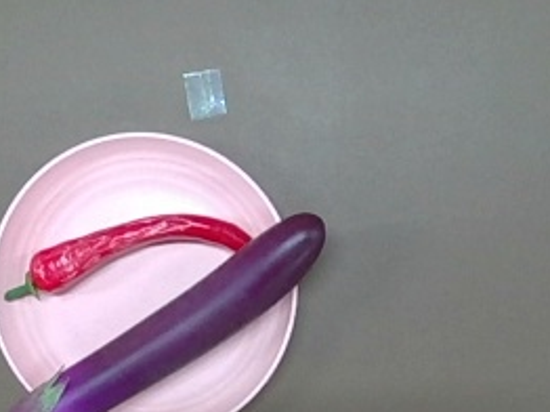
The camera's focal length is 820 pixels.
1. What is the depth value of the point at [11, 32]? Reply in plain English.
The point at [11, 32] lies at roughly 54.3 centimeters from the camera.
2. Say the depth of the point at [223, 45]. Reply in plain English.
The point at [223, 45] appears at a camera distance of 54.4 centimeters.
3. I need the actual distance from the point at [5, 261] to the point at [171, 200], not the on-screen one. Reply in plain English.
Taking depth into account, the point at [5, 261] and the point at [171, 200] are 11.5 centimeters apart.
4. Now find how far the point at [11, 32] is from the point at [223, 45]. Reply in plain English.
A straight line from the point at [223, 45] to the point at [11, 32] would be 13.9 centimeters long.
